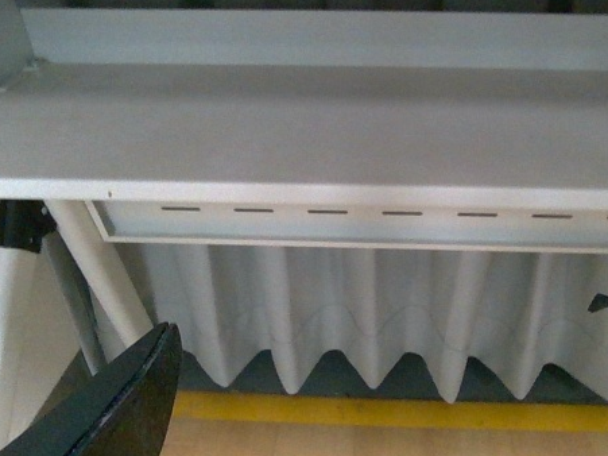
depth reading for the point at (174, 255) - 75 centimetres
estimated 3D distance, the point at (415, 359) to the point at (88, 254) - 51 centimetres
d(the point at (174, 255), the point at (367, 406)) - 36 centimetres
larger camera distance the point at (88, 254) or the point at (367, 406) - The point at (367, 406)
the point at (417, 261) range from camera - 75 centimetres
